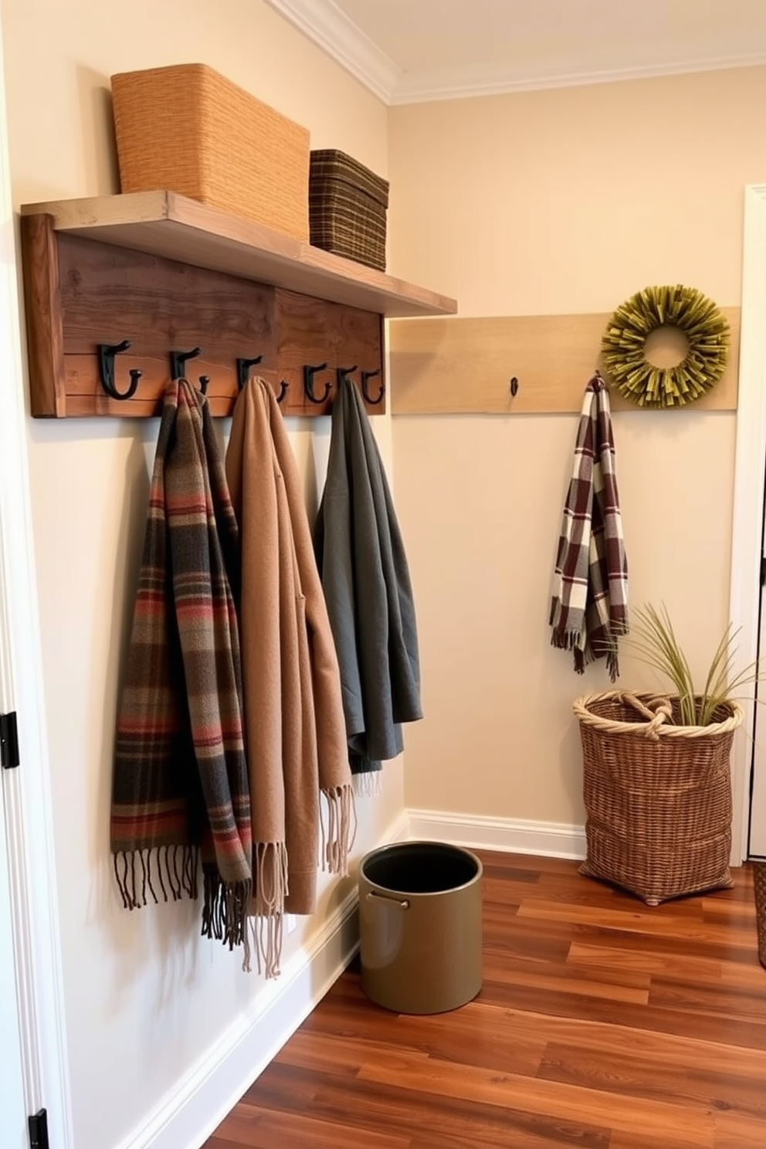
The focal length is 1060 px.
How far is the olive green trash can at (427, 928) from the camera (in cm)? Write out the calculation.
Edges: (419, 841), (419, 1016)
True span ≈ 40.4 cm
Span in the image = 1016 - 841 = 175 px
Depth = focal length × true span / span in the image = 1060 × 40.4 / 175 = 244.7 cm
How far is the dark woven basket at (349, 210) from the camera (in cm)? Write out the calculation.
Edges: (312, 150), (384, 271)
True span ≈ 30.0 cm
Span in the image = √((384 - 312)² + (271 - 150)²) = 141 px
Depth = focal length × true span / span in the image = 1060 × 30.0 / 141 = 225.5 cm
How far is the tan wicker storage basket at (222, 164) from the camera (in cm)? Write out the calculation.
Edges: (112, 111), (309, 164)
True span ≈ 31.9 cm
Span in the image = √((309 - 112)² + (164 - 111)²) = 204 px
Depth = focal length × true span / span in the image = 1060 × 31.9 / 204 = 165.8 cm
